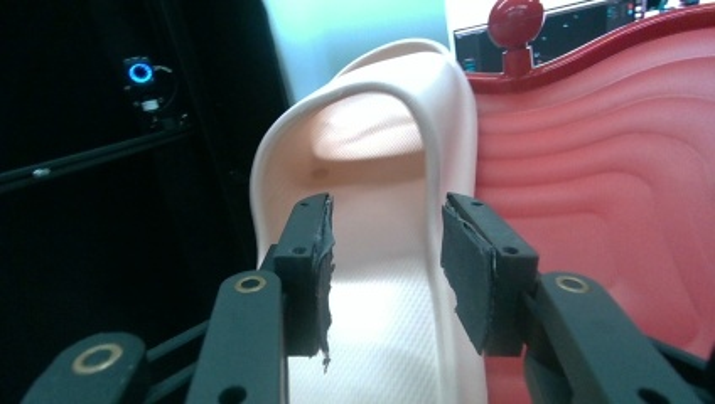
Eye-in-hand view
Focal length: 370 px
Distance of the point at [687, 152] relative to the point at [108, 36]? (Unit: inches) 54.9 in
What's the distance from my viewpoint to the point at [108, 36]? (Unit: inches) 43.6 in
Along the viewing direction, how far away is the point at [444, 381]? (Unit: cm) 11.4 cm
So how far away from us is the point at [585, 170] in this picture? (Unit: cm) 18.0 cm
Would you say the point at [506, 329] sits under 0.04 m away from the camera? No
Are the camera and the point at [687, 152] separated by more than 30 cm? No
